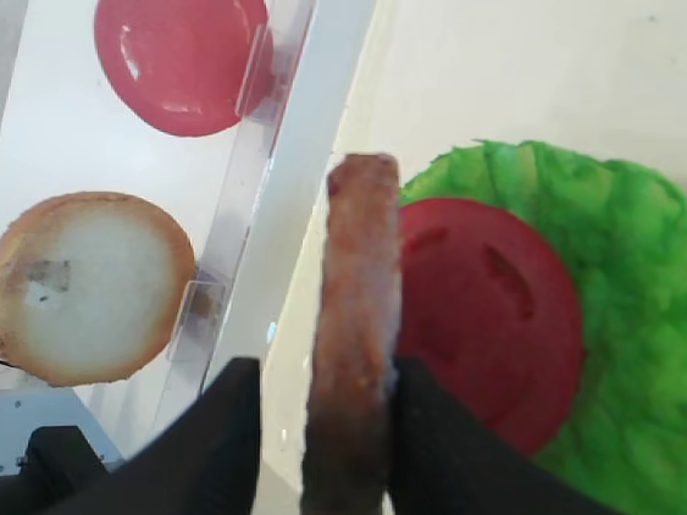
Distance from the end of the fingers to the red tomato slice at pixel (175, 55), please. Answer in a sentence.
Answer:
The distance separating the red tomato slice at pixel (175, 55) from the fingertips is 18.6 cm.
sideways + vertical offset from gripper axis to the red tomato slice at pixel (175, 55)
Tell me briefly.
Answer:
The gripper should go 6.1 cm left and 6.1 cm up.
